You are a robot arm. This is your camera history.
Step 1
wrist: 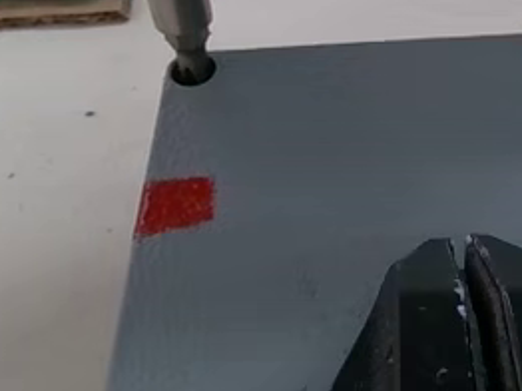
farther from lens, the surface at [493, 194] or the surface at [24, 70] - The surface at [24, 70]
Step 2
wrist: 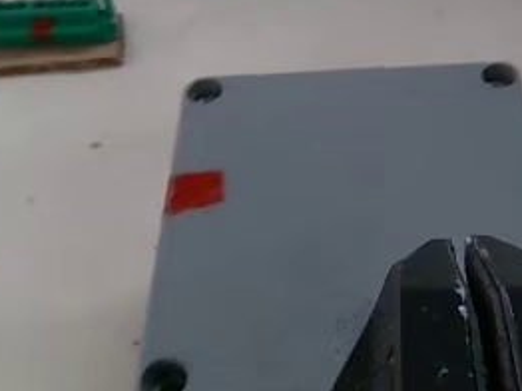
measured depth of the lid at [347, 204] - 142 millimetres
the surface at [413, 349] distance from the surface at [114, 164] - 179 millimetres
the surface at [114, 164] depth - 237 millimetres
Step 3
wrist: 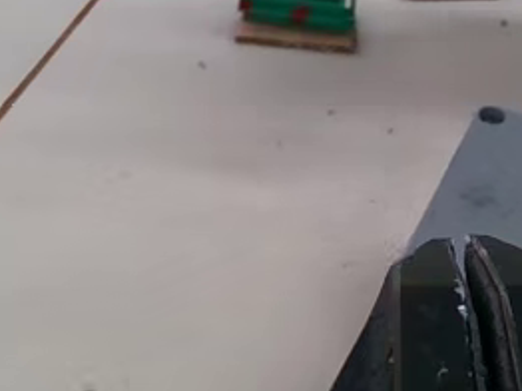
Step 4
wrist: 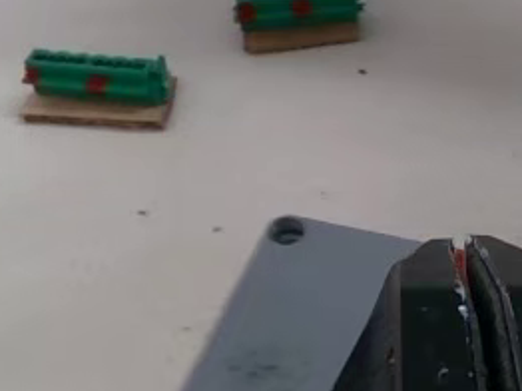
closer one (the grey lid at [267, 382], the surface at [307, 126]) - The grey lid at [267, 382]
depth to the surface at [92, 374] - 206 millimetres
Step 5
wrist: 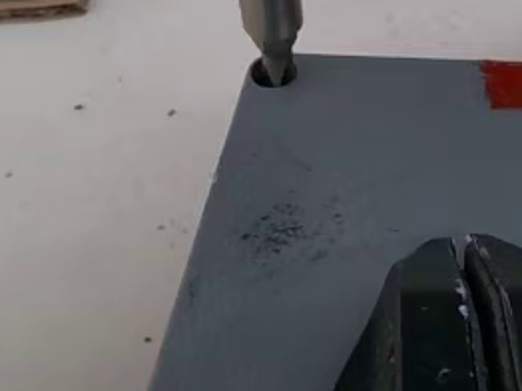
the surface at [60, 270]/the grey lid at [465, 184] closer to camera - The grey lid at [465, 184]
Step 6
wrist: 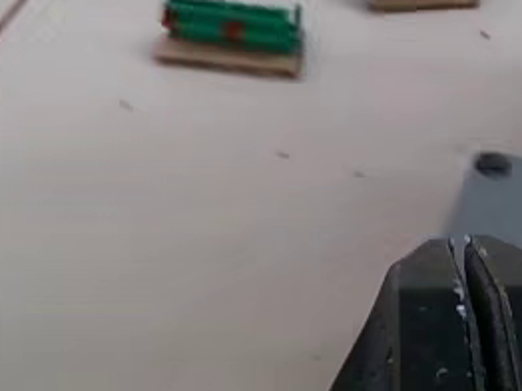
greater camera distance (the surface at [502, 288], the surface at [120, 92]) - The surface at [120, 92]
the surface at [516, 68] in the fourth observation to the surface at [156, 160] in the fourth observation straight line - 132 millimetres
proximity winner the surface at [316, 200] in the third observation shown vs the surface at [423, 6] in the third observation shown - The surface at [316, 200] in the third observation shown
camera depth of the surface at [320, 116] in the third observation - 296 millimetres
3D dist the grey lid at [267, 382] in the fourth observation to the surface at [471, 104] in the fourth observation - 161 millimetres
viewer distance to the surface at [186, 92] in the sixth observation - 266 millimetres
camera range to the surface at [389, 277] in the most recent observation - 80 millimetres
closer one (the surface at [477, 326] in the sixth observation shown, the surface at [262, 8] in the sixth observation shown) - The surface at [477, 326] in the sixth observation shown
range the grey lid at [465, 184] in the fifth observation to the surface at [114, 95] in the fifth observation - 121 millimetres
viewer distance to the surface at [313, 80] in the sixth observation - 267 millimetres
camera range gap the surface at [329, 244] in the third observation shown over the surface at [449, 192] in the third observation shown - 60 millimetres
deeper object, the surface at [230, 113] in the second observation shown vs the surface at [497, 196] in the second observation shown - The surface at [230, 113] in the second observation shown
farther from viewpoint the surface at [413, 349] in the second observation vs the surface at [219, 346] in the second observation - The surface at [219, 346] in the second observation
